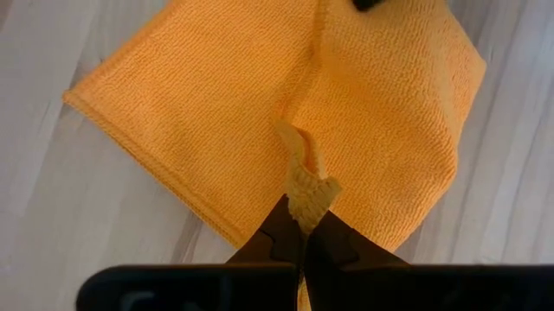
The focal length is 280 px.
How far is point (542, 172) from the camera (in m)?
0.199
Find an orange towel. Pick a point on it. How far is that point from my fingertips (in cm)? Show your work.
Where the fingertips would meet: pixel (302, 205), depth ≈ 10.9 cm
Orange towel: pixel (368, 76), depth ≈ 15.4 cm
Ahead = object depth - fingertip depth = 15.4 - 10.9 = 4.5 cm
Right of the fingertips ≈ 4.1 cm
Down from the fingertips ≈ -6.3 cm
Total distance = √(ahead² + right² + down²) = √(4.5² + 4.1² + (-6.3)²) = 8.8 cm
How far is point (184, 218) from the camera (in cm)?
16.5
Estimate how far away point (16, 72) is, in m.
0.152
